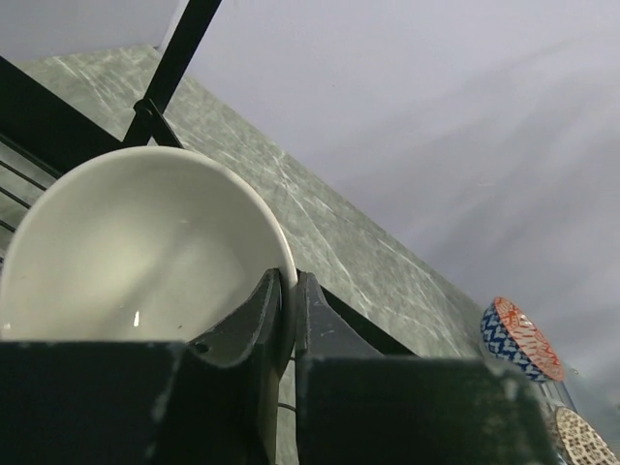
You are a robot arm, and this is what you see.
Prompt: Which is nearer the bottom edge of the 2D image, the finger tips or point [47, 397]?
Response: Point [47, 397].

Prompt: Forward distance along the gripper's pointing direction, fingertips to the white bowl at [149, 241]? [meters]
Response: 0.015 metres.

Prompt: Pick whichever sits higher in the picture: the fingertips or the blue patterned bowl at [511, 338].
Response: The fingertips.

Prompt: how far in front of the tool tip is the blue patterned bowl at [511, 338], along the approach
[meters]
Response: 0.106 metres.

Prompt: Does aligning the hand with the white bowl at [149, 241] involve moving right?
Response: No.

